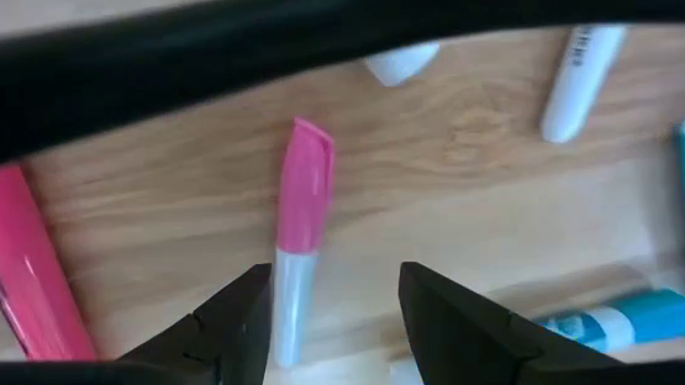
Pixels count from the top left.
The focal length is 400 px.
- Find the gripper displacement, left-right and up-down in the camera view, that aligns it with the pink-capped marker seen at (301, 199).
- Shift 1.1 centimeters left and 2.0 centimeters up.
- What about the thick pink marker seen at (11, 259), within 5 centimeters of the jaw tips? Reply YES or NO.
- NO.
- how much further does the gripper need to advance to be level with the pink-capped marker seen at (301, 199)
- Around 1.3 centimeters forward.
